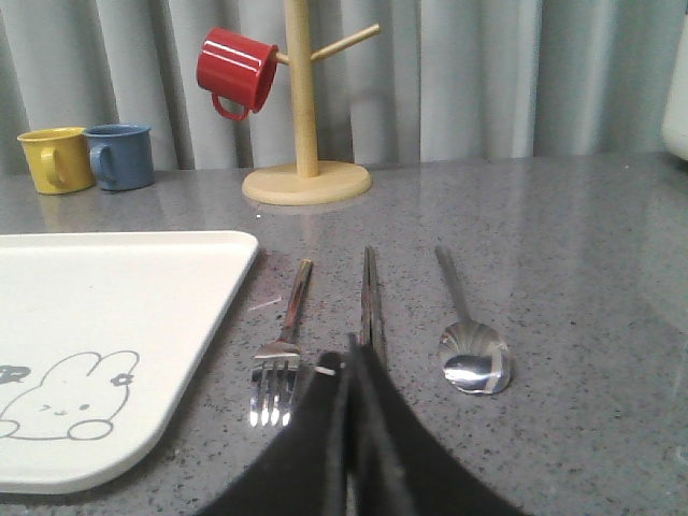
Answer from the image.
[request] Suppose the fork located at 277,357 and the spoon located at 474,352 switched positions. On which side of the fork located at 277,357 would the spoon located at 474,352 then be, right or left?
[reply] left
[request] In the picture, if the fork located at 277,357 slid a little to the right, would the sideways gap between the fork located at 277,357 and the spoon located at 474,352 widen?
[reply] no
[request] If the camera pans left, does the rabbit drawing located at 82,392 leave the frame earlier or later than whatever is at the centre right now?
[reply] later
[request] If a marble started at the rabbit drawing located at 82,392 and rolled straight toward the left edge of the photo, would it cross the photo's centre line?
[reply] no
